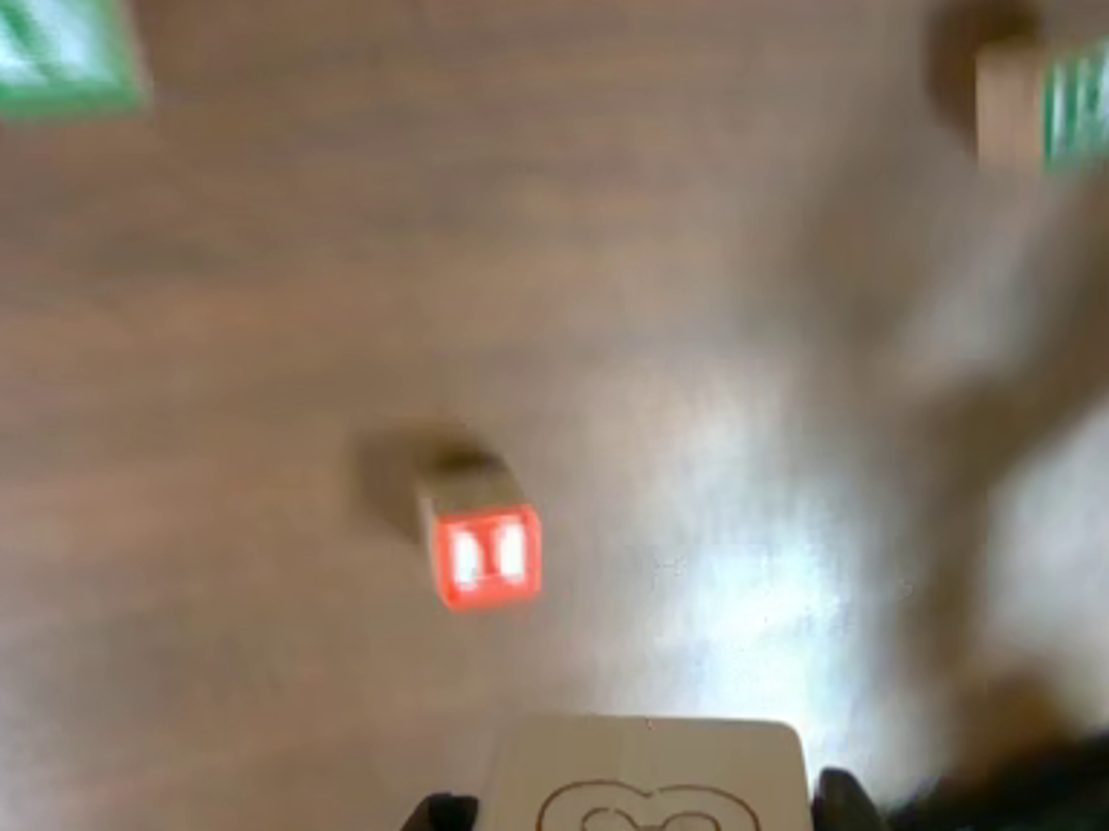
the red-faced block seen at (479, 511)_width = 0.03 meters
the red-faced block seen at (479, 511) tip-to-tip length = 0.05 meters
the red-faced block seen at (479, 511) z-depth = 0.28 meters
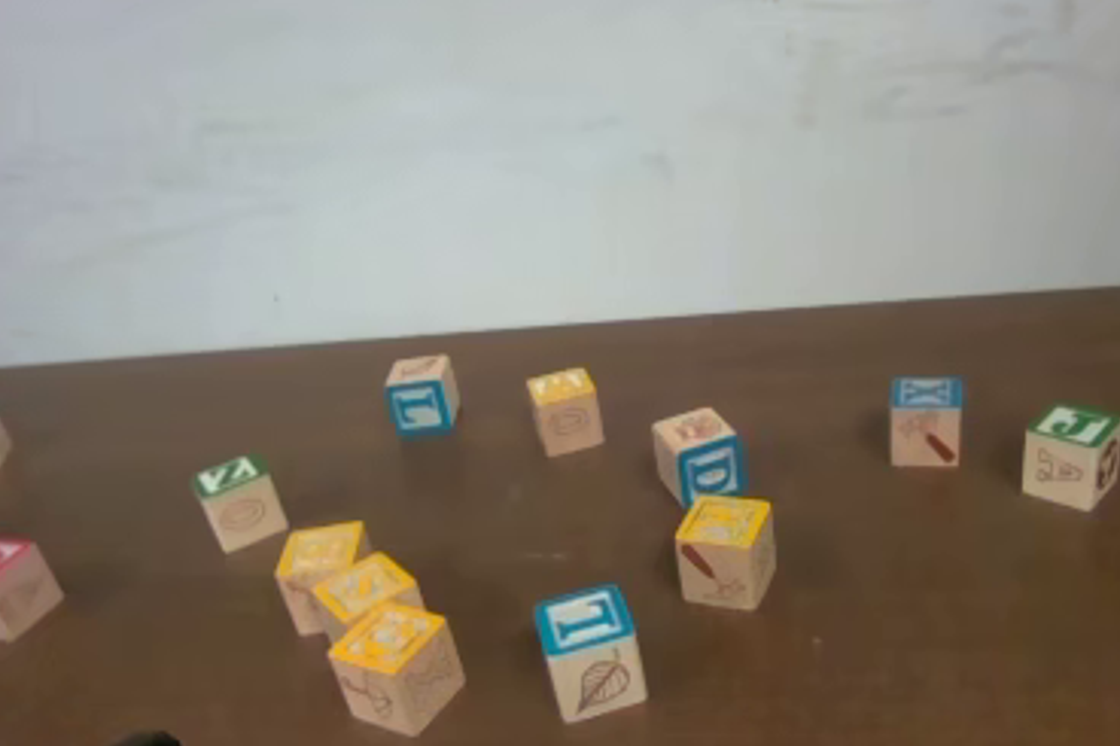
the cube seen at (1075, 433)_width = 0.04 meters
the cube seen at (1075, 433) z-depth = 0.41 meters
